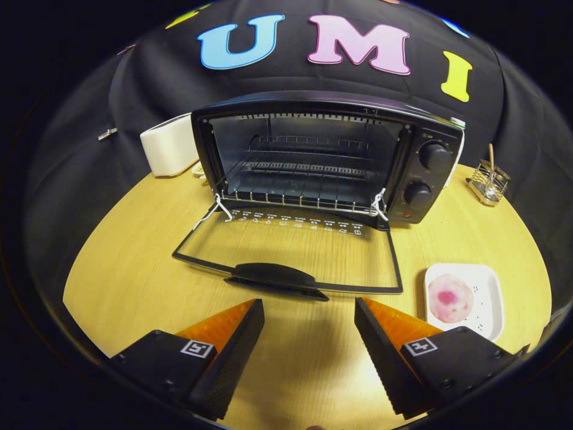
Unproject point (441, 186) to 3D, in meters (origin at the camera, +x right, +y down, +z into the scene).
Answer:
(0.202, -0.047, 0.197)

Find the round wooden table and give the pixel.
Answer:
(128, 263)

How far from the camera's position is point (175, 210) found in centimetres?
35.3

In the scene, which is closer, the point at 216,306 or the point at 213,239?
the point at 216,306

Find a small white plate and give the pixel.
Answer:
(491, 292)

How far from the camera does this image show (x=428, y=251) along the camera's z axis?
0.761 feet

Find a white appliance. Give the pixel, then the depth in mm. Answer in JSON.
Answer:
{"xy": [169, 146], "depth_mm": 387}

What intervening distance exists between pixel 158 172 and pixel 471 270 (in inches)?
28.33

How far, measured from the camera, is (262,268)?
19.4cm

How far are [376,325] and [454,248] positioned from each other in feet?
0.847

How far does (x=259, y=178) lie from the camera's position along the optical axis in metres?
0.371

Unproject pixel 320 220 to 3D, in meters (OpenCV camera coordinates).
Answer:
(0.052, 0.009, 0.299)

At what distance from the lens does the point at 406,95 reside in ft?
1.558

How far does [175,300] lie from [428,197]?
1.217ft

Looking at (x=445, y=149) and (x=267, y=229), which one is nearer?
(x=445, y=149)

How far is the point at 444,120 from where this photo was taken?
14.1cm

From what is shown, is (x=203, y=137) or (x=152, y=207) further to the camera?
(x=152, y=207)

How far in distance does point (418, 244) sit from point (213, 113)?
0.347 m

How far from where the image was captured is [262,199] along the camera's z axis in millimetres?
275

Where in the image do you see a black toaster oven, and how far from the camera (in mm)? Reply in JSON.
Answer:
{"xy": [427, 172], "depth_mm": 189}

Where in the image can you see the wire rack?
(301, 178)

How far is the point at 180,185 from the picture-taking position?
0.427 m
